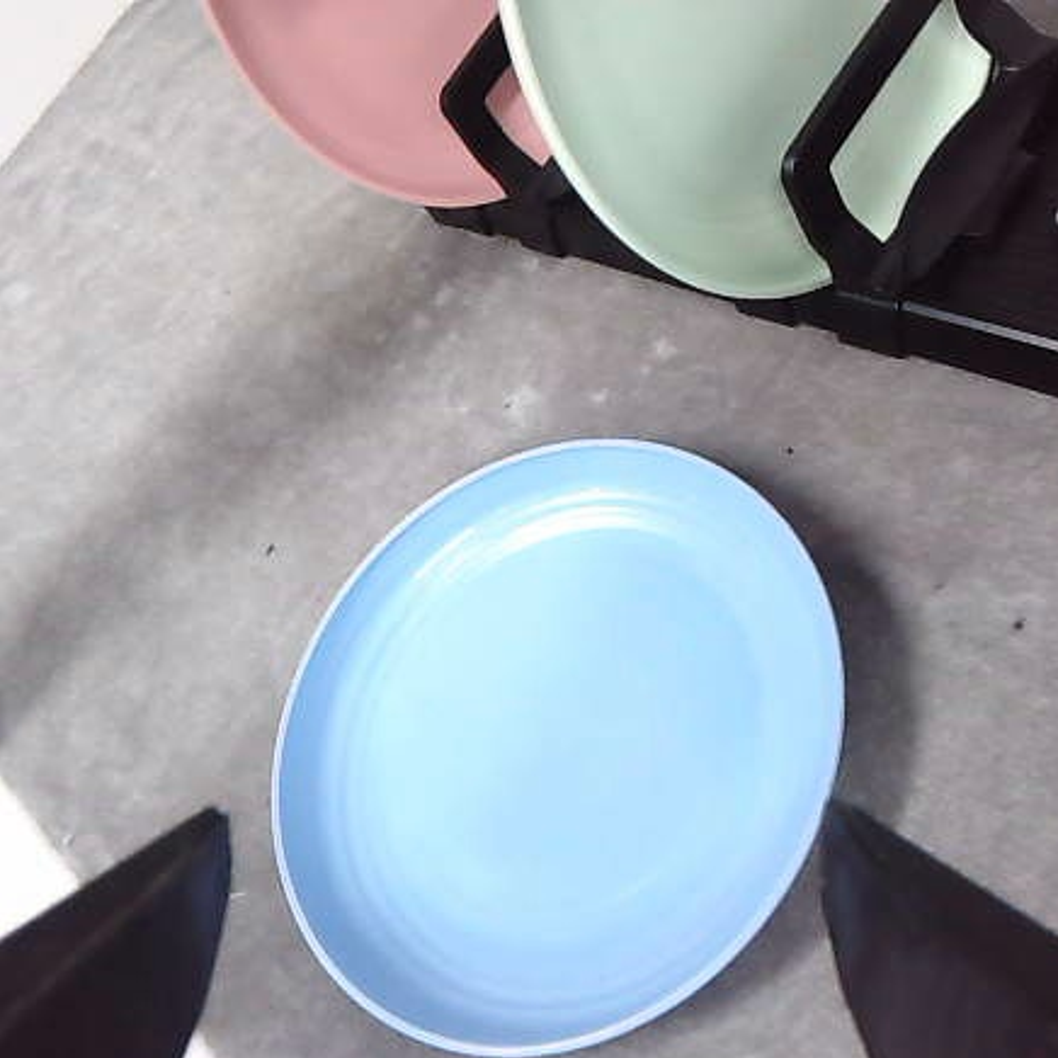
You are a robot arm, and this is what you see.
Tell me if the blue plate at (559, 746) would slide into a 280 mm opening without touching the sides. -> yes
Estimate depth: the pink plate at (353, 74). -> 443 mm
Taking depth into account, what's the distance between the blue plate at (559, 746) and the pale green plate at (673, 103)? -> 204 mm
